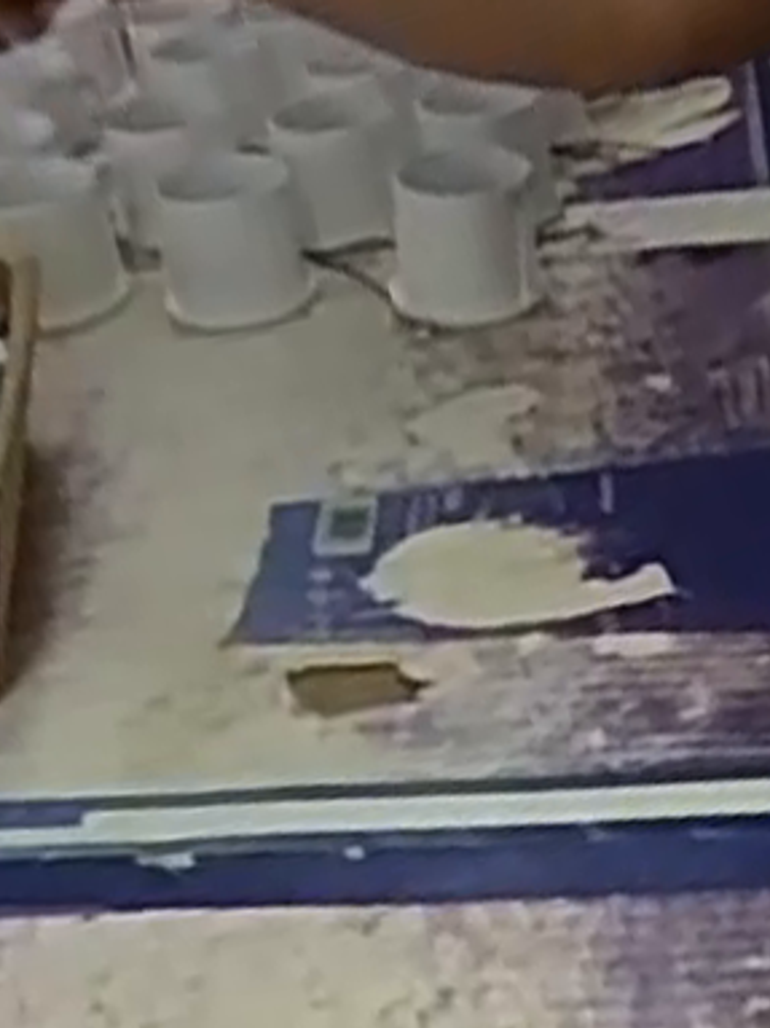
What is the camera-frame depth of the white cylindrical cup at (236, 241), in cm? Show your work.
Edge pixels: (236, 151), (236, 330)
Actual size parallel to the image plane ≈ 6.8 cm
Apparent size = 330 - 151 = 179 px
Focal length ≈ 2010 px
Distance from the camera = focal length * actual size / apparent size = 2010 * 6.8 / 179 = 76.4 cm
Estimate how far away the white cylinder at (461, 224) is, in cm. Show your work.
Edge pixels: (461, 144), (461, 327)
Actual size parallel to the image plane ≈ 6.9 cm
Apparent size = 327 - 144 = 183 px
Distance from the camera = focal length * actual size / apparent size = 2010 * 6.9 / 183 = 75.8 cm
